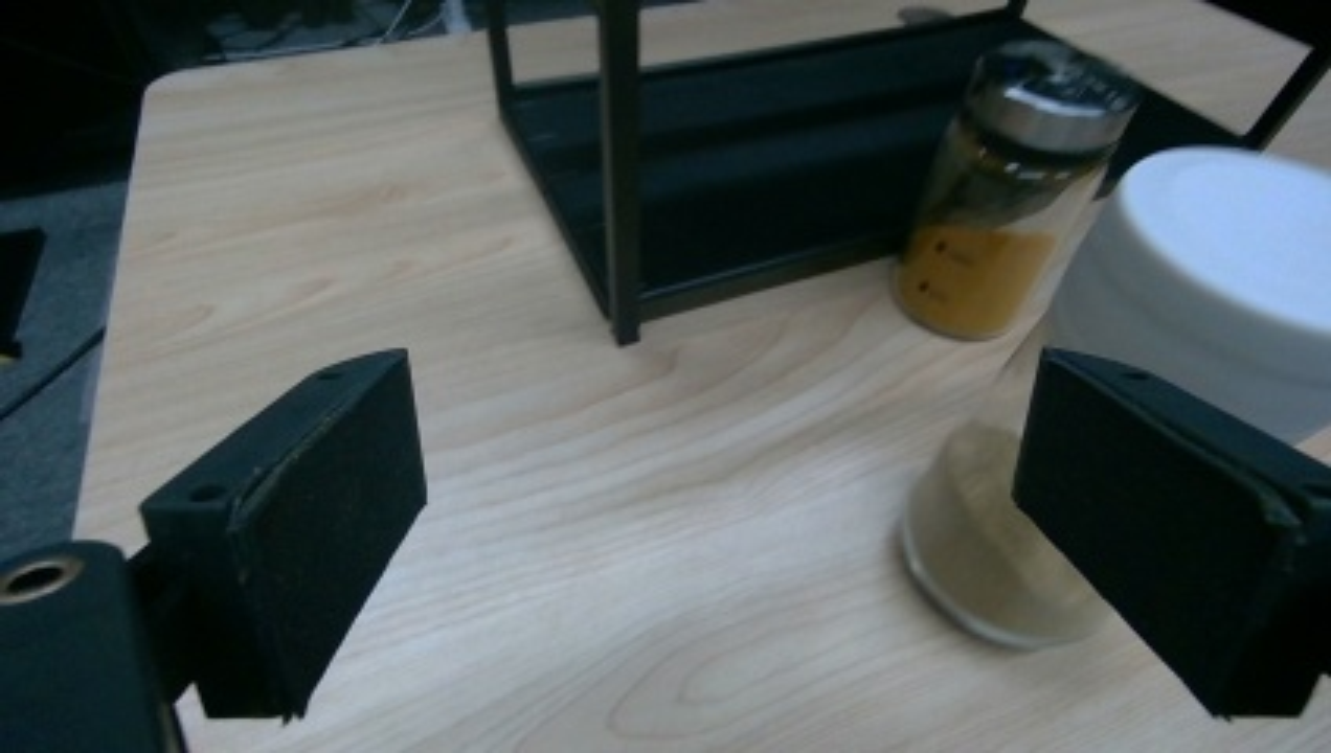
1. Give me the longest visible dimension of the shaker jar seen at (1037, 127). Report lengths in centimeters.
~10.7 cm.
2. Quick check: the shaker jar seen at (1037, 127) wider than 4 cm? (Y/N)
Y.
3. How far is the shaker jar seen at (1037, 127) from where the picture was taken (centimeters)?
~21.1 cm.
